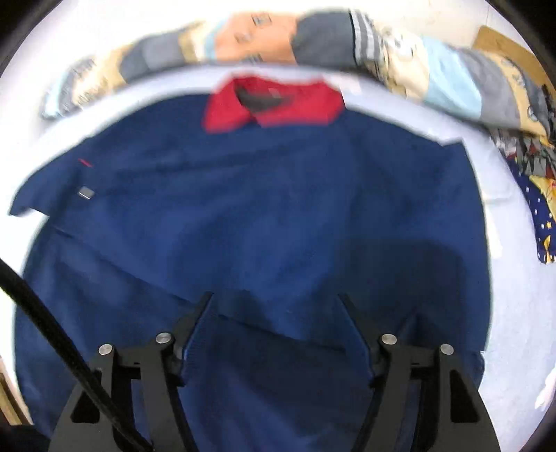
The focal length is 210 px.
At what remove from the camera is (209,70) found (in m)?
0.342

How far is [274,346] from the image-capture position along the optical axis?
109 mm

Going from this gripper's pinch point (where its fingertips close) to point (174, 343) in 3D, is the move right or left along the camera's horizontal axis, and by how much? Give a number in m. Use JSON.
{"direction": "left", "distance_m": 0.040}

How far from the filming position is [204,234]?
0.465 ft

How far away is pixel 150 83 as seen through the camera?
0.350 metres

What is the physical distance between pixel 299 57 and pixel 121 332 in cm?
48.8

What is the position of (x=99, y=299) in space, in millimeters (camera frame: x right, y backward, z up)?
(-133, -118, -46)

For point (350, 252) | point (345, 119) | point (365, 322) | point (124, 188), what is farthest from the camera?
point (345, 119)

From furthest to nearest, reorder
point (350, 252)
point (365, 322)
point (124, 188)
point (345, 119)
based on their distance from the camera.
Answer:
1. point (345, 119)
2. point (124, 188)
3. point (350, 252)
4. point (365, 322)

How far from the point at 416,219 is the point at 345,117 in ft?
0.457

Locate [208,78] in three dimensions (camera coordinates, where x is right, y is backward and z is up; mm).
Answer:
(-128, -312, 309)

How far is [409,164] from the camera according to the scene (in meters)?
0.174

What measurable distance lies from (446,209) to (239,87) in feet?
0.977

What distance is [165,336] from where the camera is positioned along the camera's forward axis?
71mm

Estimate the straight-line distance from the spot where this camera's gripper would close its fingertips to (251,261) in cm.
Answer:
2.8

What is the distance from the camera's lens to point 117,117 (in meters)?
0.274

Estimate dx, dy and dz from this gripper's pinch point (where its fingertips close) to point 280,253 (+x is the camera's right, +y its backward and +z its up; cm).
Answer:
(0.2, -0.5, 2.8)

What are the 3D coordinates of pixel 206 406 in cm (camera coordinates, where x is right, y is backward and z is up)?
(-3.9, -9.0, -9.6)

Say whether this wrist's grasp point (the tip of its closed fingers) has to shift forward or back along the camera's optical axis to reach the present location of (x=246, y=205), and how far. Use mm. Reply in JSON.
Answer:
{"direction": "forward", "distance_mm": 23}

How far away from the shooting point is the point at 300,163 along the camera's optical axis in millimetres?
169

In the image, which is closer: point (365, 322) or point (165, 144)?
point (365, 322)

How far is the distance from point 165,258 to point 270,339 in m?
0.087

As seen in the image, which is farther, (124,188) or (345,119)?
(345,119)

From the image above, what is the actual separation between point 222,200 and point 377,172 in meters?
0.133

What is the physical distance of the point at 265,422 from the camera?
0.087 metres

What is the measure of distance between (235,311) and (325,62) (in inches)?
17.39
